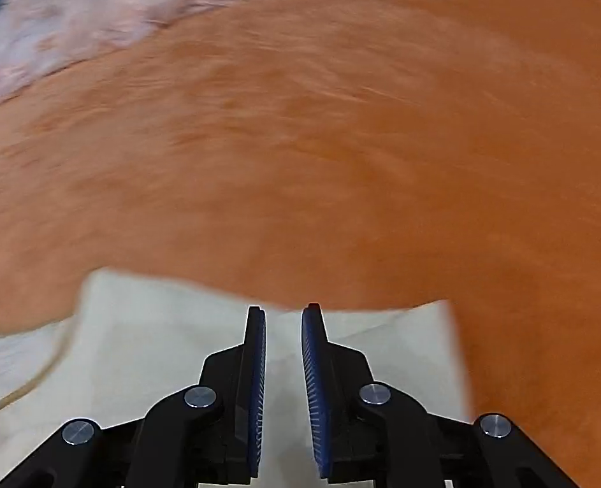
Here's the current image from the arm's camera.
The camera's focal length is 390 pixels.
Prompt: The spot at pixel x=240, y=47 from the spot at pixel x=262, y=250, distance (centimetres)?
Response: Best guess: 43.6 cm.

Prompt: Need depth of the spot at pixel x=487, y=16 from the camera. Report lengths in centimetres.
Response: It's roughly 52.2 cm from the lens.

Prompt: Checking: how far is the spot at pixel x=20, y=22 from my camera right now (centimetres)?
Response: The spot at pixel x=20, y=22 sits about 77.4 cm away.

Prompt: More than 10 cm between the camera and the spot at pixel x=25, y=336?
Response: yes

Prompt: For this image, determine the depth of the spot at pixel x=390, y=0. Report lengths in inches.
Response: Somewhere near 25.0 in.

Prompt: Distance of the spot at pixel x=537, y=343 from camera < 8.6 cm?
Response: no

